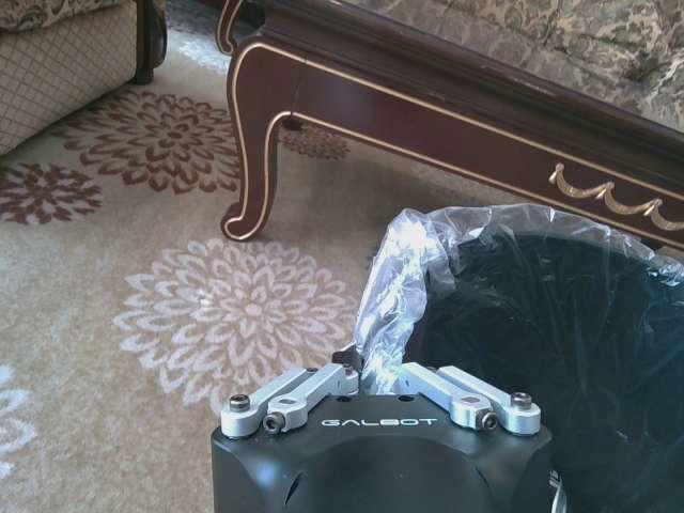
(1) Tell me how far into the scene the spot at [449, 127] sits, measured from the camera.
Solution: That's 73.6 cm.
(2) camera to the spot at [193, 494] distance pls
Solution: That's 51.9 cm.
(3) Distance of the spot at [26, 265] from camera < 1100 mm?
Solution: yes
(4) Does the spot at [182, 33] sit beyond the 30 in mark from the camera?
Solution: yes
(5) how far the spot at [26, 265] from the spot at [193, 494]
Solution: Best guess: 47.8 cm.
